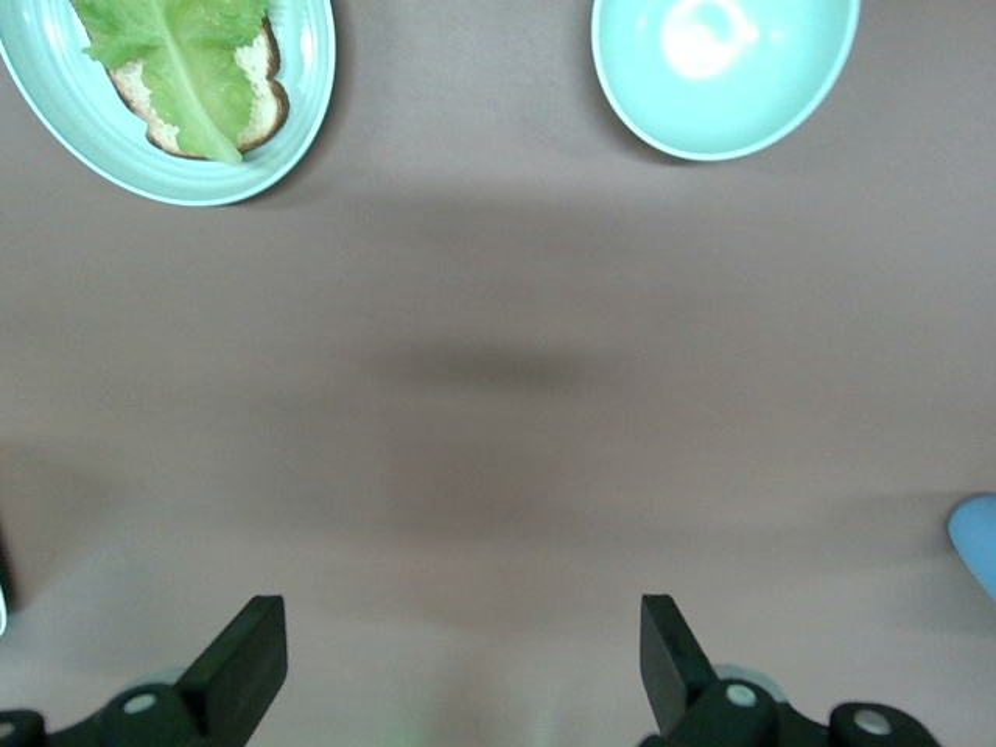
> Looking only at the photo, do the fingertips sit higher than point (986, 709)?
Yes.
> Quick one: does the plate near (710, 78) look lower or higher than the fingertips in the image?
Higher.
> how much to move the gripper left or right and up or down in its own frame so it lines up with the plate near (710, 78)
5.3 in right / 8.8 in up.
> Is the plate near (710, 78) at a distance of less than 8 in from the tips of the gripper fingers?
No.
